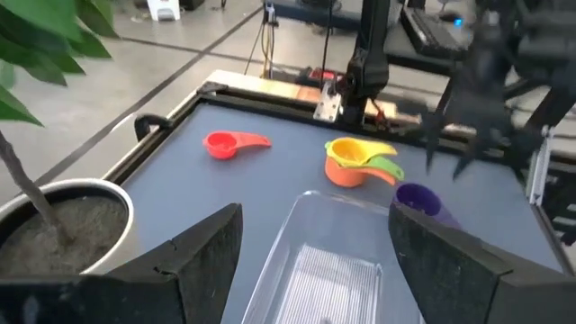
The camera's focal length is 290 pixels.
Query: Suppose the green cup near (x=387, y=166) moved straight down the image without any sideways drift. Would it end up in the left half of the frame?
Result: No.
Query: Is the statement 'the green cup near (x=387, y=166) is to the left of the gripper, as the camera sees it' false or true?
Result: False.
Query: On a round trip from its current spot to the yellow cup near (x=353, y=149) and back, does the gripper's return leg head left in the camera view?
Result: Yes.
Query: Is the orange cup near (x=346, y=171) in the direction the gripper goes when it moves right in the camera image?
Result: Yes.
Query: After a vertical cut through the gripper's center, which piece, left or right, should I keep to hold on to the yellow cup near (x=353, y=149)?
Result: Right.
